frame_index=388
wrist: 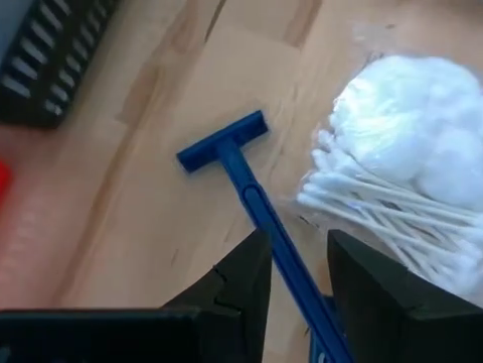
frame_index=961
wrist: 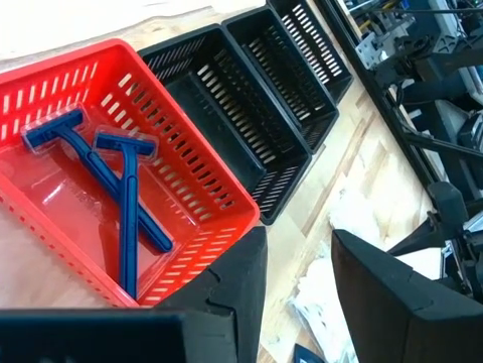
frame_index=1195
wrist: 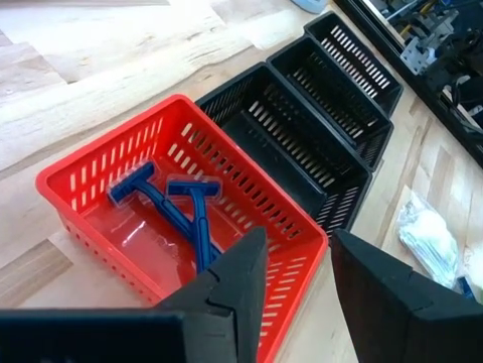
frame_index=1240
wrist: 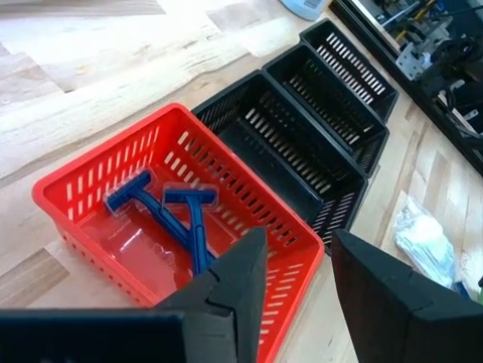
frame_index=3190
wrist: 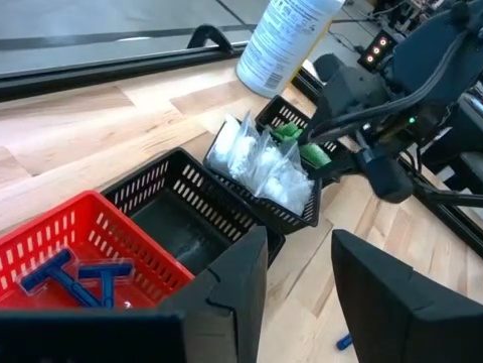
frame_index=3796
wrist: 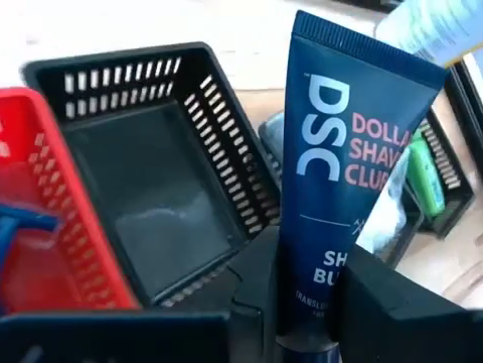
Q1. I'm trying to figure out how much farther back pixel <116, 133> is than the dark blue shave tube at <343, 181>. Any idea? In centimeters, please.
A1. 16.6 centimeters

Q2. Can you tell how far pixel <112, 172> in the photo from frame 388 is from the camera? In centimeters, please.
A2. 14.8 centimeters

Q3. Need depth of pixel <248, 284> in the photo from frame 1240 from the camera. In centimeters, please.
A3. 6.9 centimeters

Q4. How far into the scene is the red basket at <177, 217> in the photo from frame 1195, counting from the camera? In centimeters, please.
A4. 23.1 centimeters

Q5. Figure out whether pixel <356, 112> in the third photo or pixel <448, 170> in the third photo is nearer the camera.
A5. pixel <356, 112> in the third photo

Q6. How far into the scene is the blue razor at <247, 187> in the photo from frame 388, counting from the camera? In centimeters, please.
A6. 13.1 centimeters

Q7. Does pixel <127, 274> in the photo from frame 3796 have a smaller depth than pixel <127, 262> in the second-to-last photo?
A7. yes

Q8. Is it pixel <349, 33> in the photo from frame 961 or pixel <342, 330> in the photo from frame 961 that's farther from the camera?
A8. pixel <349, 33> in the photo from frame 961

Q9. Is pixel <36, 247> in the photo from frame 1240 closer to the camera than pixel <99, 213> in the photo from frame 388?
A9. no

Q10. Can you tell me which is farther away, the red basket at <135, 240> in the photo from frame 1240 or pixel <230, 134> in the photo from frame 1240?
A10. pixel <230, 134> in the photo from frame 1240

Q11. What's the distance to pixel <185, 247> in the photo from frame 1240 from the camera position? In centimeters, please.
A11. 23.6 centimeters

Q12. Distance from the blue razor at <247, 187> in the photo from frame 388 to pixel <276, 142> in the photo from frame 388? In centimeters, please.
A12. 2.5 centimeters

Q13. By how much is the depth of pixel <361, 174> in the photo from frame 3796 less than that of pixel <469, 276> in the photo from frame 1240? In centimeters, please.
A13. 36.3 centimeters

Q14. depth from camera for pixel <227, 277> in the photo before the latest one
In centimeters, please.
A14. 7.1 centimeters

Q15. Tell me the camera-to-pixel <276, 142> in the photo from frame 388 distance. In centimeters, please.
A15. 14.1 centimeters

